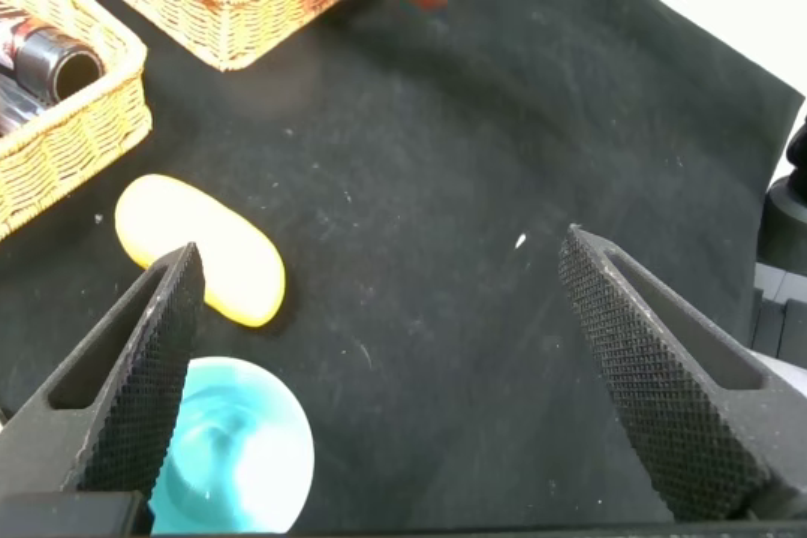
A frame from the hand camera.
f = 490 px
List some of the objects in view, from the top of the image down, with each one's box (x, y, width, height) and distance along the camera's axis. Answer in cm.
1. yellow oval object: [115, 175, 169, 152]; 28.6 cm
2. turquoise bowl: [150, 357, 164, 177]; 26.8 cm

